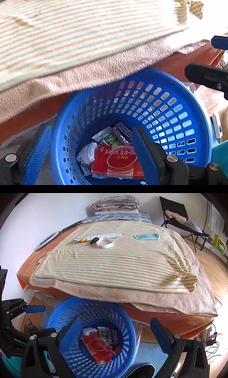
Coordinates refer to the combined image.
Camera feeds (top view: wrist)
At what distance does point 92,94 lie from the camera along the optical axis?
249 millimetres

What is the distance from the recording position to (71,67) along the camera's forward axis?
6.34 inches

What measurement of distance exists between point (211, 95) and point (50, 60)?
0.673 metres

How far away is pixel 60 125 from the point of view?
187 mm

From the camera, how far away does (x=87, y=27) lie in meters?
0.187

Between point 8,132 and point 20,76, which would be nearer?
point 20,76

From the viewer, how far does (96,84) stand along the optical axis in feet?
0.535

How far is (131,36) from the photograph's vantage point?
0.194 metres

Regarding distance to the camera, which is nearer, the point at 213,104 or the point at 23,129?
the point at 23,129

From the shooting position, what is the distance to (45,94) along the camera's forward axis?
0.137 m

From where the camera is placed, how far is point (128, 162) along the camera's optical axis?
1.093 ft

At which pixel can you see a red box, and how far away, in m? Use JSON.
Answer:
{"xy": [116, 164], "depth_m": 0.336}

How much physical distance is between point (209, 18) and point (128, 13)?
23.8 centimetres

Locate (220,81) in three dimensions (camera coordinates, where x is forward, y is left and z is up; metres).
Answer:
(0.113, -0.095, 0.009)

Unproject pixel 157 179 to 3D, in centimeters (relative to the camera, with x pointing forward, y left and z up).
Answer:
(6.7, -2.3, -4.3)

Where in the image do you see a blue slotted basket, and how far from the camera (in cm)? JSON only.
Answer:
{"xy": [177, 105], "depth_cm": 27.4}

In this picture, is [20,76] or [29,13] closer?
[20,76]

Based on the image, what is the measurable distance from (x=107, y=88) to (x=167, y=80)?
0.339 feet

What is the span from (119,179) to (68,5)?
399 mm
